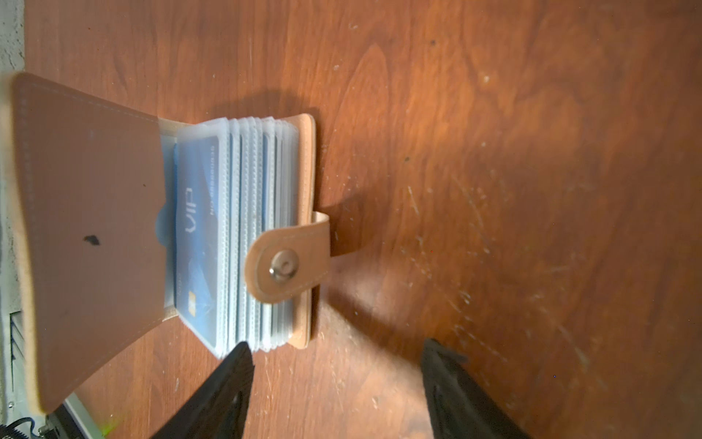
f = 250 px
the card holder @ (84, 169) left/right of gripper: left
the card holder @ (84, 169) along-axis offset from the fingertips (cm): 2.2
